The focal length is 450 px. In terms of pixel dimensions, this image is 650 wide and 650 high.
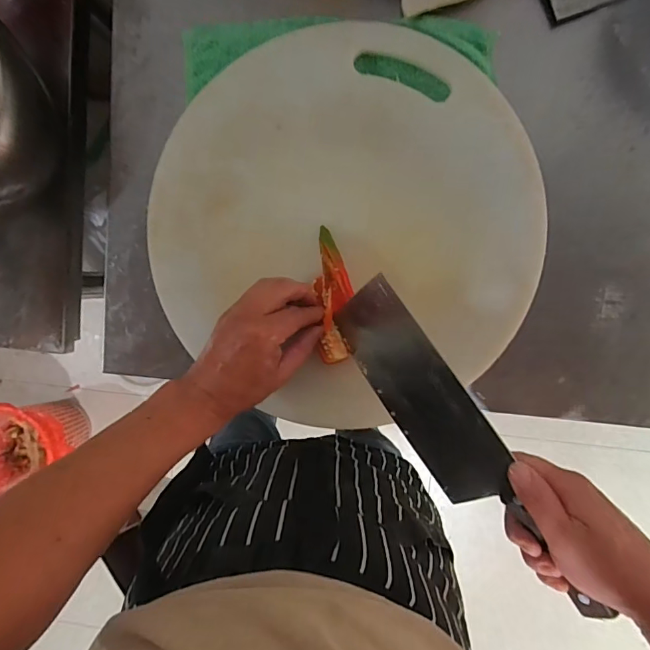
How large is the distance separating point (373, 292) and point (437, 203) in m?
0.121

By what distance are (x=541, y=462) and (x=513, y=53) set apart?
1.190 feet

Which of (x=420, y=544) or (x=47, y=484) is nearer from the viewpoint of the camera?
(x=47, y=484)

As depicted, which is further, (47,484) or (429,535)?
(429,535)

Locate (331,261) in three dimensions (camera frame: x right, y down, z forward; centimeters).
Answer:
(0.6, -5.9, 41.6)

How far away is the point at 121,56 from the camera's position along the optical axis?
0.455 m

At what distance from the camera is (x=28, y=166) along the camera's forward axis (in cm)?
48.2

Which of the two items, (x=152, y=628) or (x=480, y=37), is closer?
(x=152, y=628)

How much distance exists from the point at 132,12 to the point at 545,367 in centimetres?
54.0

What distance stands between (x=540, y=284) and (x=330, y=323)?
199 mm

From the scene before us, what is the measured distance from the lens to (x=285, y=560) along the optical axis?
0.323 meters

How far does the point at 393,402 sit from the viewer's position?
0.417 m

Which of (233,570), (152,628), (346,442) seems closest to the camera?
(152,628)

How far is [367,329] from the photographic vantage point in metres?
0.403

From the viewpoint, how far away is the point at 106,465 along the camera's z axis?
0.327 metres

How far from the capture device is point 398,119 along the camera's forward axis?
42.7 cm

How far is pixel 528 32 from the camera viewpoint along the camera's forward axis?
411 millimetres

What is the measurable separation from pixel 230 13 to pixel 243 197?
0.183 meters

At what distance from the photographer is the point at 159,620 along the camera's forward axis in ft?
0.938

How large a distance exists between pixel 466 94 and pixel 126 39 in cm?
34.0

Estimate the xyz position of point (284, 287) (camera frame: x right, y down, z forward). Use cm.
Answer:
(-3.5, -3.3, 39.3)

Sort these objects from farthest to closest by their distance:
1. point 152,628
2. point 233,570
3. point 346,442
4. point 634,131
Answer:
point 346,442, point 634,131, point 233,570, point 152,628

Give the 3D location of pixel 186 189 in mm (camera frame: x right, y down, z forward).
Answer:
(-134, -131, 434)
